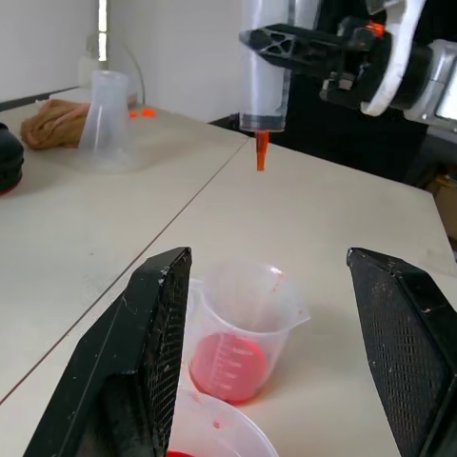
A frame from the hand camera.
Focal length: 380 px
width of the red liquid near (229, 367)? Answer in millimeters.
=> 56 millimeters
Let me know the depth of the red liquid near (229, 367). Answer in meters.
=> 0.263 meters
